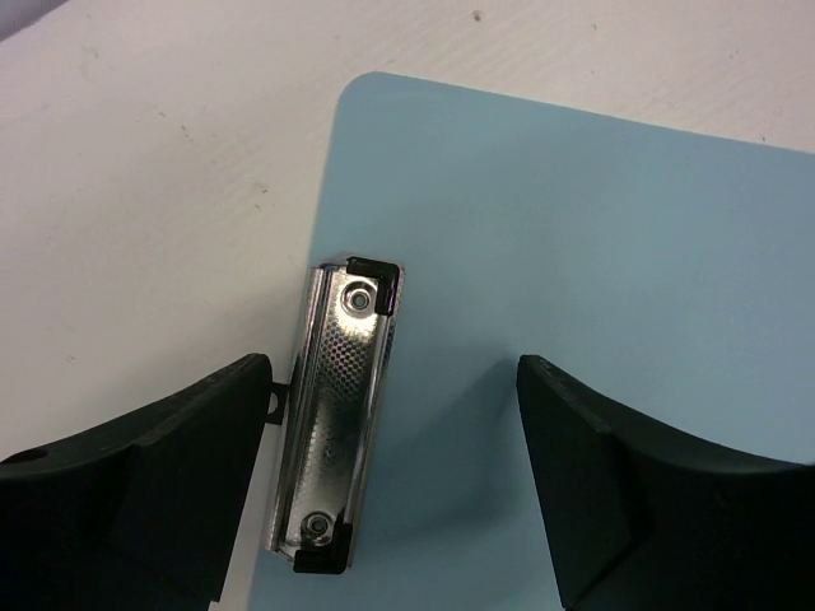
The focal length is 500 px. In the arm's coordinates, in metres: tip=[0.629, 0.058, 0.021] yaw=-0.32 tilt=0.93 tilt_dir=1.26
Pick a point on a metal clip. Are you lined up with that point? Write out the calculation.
Metal clip: pixel (341, 420)
Where the gripper would land if lowered straight down: (391, 366)
Error right in the image ~ -0.015 m
Error up in the image ~ -0.015 m
Image right, in the arm's axes = (cos(yaw), sin(yaw)) = (cos(-0.32), sin(-0.32)) = (0.949, -0.315)
Image up, in the arm's axes = (-sin(yaw), cos(yaw)) = (0.315, 0.949)
Move = error right * image right + error up * image up = -0.015 * (0.949, -0.315) + (-0.015) * (0.315, 0.949) = (-0.019, -0.010) m
Goal = tip + move = (0.629, 0.058) + (-0.019, -0.010) = (0.610, 0.048) m
Length of the move = sqrt((-0.019)**2 + (-0.010)**2) = 0.021 m
Lined up (within 0.02 m)? 0.021 >= 0.02, so no
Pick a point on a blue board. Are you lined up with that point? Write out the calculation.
Blue board: pixel (573, 217)
Where the gripper would land if lowered straight down: (391, 366)
Error right in the image ~ 0.057 m
Error up in the image ~ 0.045 m
Image right, in the arm's axes = (cos(yaw), sin(yaw)) = (cos(-0.32), sin(-0.32)) = (0.949, -0.315)
Image up, in the arm's axes = (-sin(yaw), cos(yaw)) = (0.315, 0.949)
Move = error right * image right + error up * image up = 0.057 * (0.949, -0.315) + 0.045 * (0.315, 0.949) = (0.068, 0.025) m
Goal = tip + move = (0.629, 0.058) + (0.068, 0.025) = (0.697, 0.083) m
Length of the move = sqrt(0.068**2 + 0.025**2) = 0.072 m
Lined up (within 0.02 m)? 0.072 >= 0.02, so no
